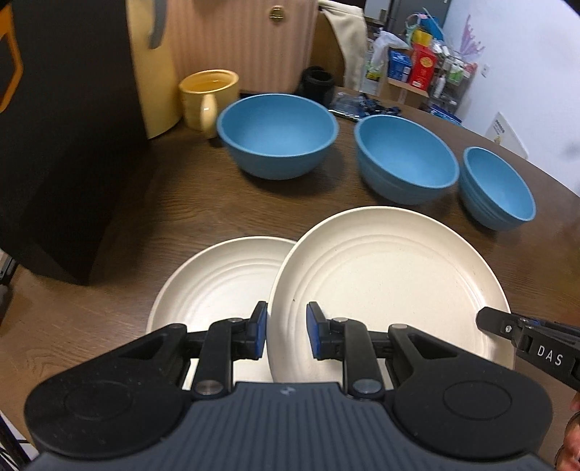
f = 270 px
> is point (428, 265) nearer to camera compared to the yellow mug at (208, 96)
Yes
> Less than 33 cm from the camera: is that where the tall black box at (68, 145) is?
Yes
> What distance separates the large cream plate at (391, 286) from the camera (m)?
0.189 m
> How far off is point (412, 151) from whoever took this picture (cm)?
37.6 cm
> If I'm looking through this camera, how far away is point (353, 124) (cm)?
46.4 cm
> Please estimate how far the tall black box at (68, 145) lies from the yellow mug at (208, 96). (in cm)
22.3 cm
